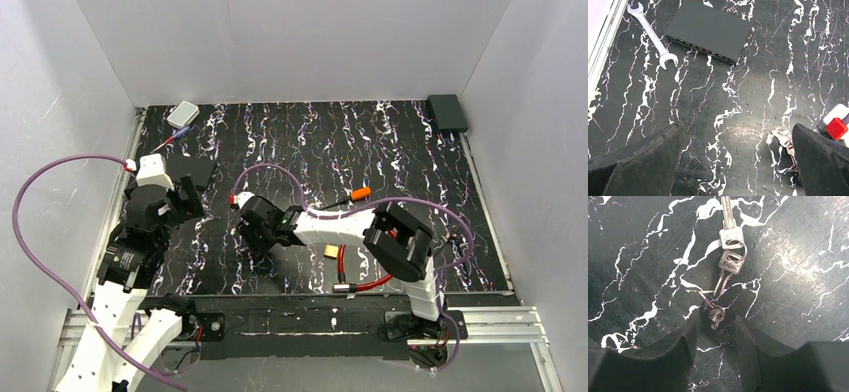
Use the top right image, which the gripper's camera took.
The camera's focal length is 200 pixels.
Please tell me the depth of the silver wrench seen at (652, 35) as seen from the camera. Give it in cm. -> 42.2
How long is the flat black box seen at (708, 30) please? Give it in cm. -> 15.7
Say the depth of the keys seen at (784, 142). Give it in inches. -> 15.4
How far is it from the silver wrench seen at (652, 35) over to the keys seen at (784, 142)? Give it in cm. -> 35.4
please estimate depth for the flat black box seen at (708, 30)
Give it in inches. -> 16.3
